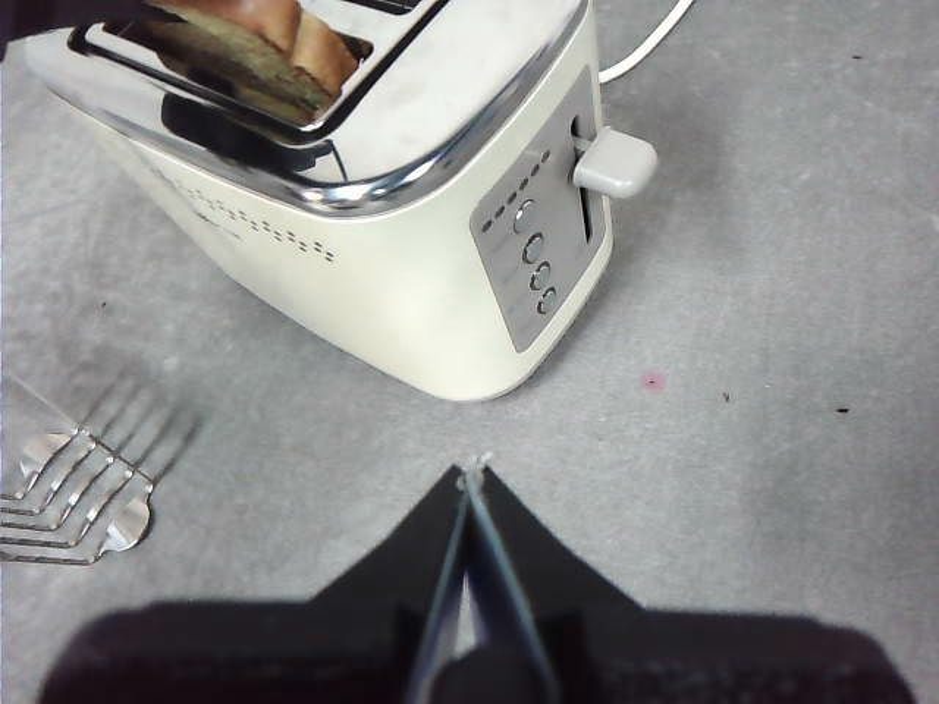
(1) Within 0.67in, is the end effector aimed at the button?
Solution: nope
